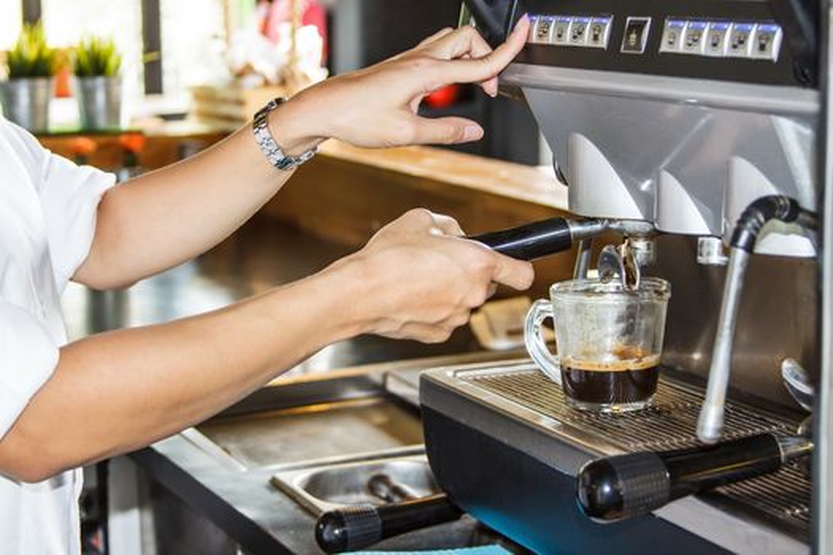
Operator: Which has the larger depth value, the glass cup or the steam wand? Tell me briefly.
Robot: It would be the glass cup.
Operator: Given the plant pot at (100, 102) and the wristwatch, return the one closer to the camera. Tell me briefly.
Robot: The wristwatch is closer to the camera.
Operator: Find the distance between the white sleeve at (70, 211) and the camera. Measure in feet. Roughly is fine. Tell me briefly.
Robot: The depth is 7 feet.
